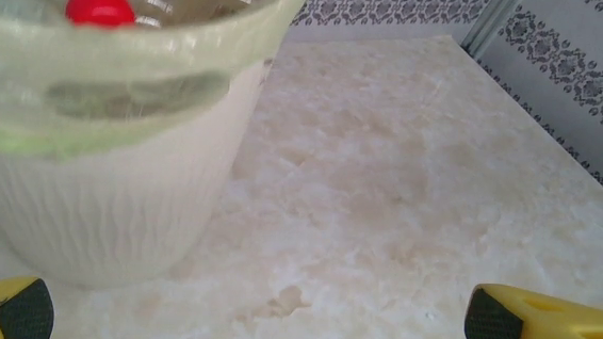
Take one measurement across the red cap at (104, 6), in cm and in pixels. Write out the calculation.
Actual size ≈ 2.9 cm
Endpoints: (66, 6), (131, 6)
Size in pixels = 131 - 66 = 65 px
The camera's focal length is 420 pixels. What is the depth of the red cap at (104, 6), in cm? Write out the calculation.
Depth = focal length * actual size / size in pixels = 420 * 2.9 / 65 = 18.7 cm
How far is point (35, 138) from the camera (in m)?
0.201
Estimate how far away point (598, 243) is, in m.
0.578
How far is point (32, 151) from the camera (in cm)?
20.8
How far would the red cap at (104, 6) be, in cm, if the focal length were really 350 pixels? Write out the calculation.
Depth = focal length * actual size / size in pixels = 350 * 2.9 / 65 = 15.6 cm
